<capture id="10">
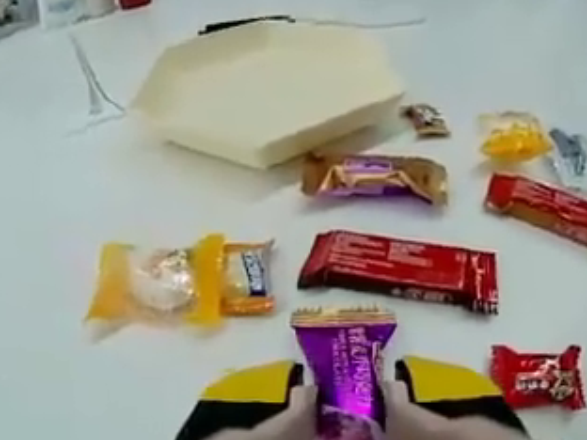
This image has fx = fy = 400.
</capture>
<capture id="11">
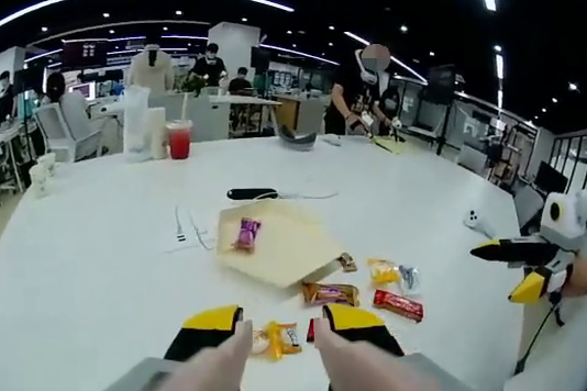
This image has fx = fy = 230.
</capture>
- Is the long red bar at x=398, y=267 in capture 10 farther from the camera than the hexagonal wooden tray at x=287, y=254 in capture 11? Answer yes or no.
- No.
